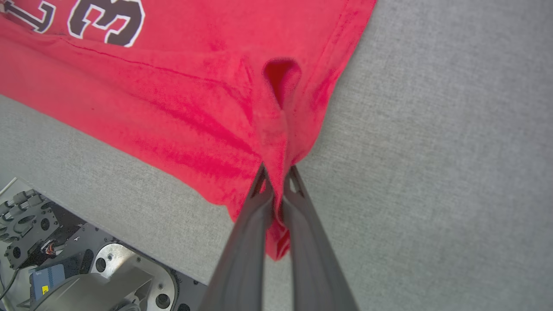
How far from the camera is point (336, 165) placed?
5.53 inches

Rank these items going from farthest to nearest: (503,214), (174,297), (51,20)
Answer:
1. (174,297)
2. (51,20)
3. (503,214)

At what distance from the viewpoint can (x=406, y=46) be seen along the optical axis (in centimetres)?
13.6

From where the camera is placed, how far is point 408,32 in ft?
0.446

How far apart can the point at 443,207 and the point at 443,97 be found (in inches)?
2.79

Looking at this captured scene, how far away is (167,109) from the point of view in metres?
0.152

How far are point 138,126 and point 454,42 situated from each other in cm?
22.7

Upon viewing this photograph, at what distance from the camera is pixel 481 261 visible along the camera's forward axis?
0.129 metres

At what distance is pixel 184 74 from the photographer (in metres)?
0.150

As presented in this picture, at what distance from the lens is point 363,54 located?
0.139 metres

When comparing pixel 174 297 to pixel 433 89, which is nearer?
pixel 433 89

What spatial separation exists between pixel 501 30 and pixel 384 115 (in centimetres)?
9.7

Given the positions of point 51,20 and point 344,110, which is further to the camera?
point 51,20

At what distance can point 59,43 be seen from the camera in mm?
161

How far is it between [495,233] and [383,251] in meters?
0.072

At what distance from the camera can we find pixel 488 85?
0.425 ft

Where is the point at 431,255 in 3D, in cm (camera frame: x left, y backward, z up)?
(-10.0, -13.2, -6.6)

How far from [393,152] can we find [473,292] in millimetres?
106

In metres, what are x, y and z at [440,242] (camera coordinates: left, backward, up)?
(-0.105, -0.131, -0.057)

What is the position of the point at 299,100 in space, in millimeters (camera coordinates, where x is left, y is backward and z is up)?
(-15, -137, 34)

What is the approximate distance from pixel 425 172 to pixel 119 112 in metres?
0.219

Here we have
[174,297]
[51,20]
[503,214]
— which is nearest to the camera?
[503,214]
